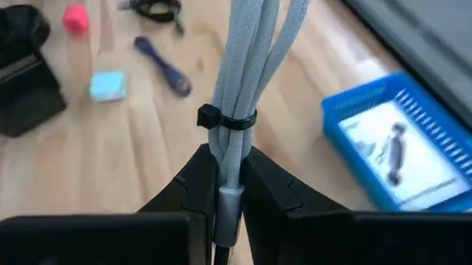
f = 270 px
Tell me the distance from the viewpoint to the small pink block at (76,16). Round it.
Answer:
approx. 48 centimetres
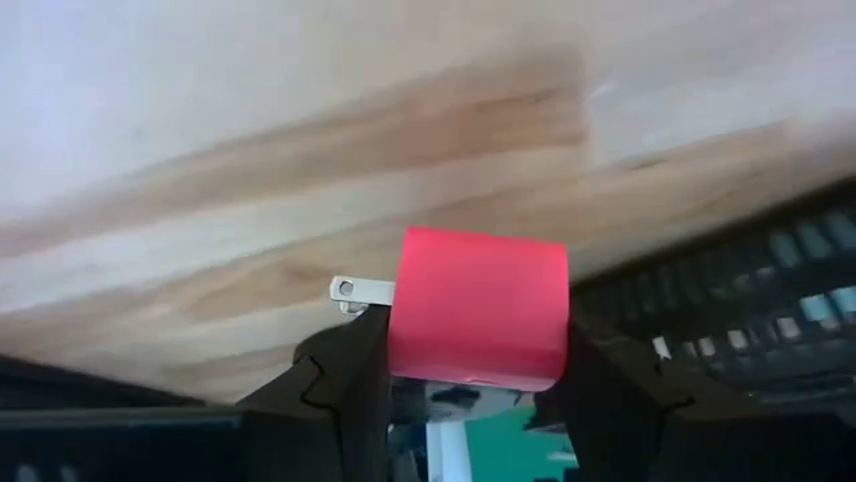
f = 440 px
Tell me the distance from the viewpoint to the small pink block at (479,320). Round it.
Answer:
approx. 10 centimetres
